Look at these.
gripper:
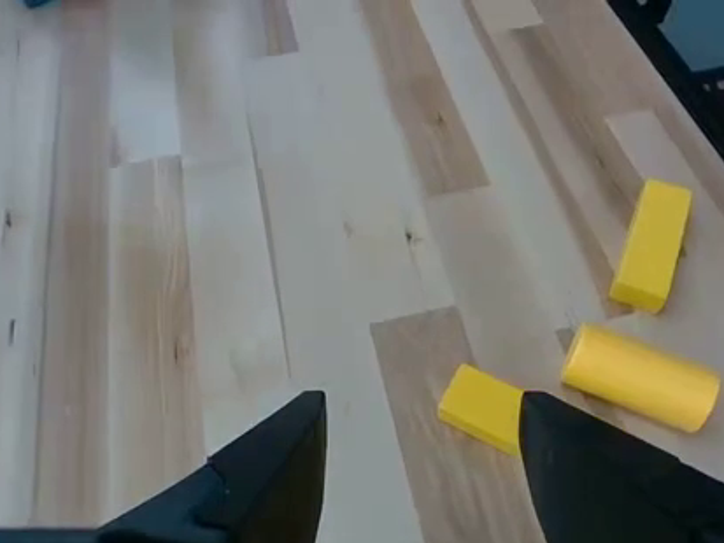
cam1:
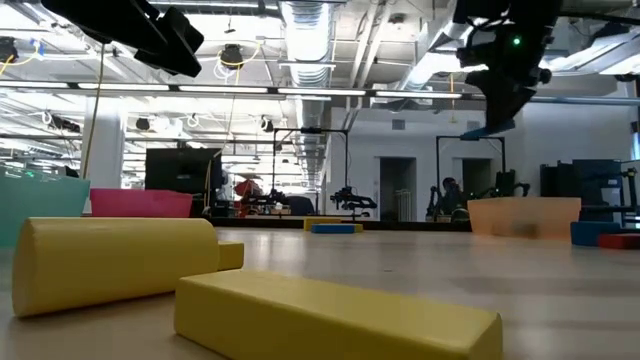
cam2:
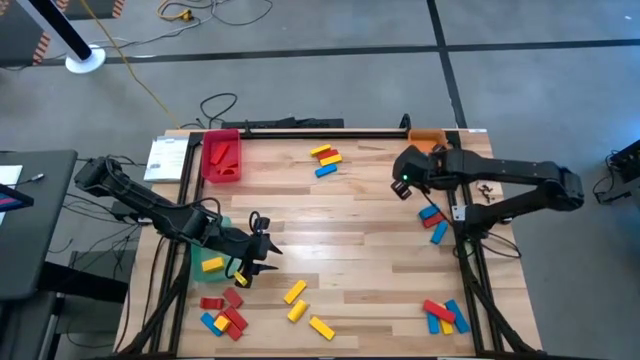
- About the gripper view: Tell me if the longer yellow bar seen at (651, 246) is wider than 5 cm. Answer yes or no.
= No
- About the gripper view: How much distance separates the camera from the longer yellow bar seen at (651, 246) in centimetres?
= 28.9
